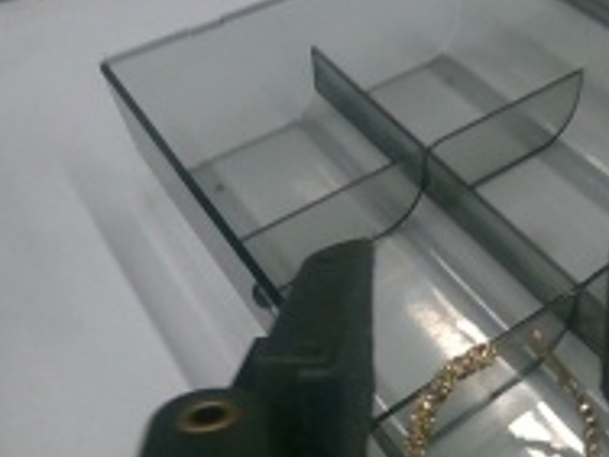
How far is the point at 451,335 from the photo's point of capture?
0.180 m

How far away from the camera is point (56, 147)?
25.3cm

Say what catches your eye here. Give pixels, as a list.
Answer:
- gold bead bracelet [510,455]

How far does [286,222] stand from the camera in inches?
7.07

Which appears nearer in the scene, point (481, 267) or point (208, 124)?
point (481, 267)

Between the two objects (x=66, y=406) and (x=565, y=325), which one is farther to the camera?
(x=66, y=406)

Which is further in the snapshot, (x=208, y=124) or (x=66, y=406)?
(x=208, y=124)

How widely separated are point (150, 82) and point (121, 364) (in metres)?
0.080

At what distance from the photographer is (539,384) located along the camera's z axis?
0.165 meters

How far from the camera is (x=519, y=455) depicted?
15.5 cm

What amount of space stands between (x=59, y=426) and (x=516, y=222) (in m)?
0.134

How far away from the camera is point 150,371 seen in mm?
187

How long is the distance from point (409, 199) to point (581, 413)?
76 mm

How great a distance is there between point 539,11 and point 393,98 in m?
0.058

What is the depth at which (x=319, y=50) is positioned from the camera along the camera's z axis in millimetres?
228

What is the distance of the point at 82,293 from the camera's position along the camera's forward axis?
0.681ft

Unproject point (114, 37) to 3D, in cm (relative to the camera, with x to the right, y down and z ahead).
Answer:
(-7.3, -7.6, 29.6)

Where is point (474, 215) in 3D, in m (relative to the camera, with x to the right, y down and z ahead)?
(0.046, -0.003, 0.184)
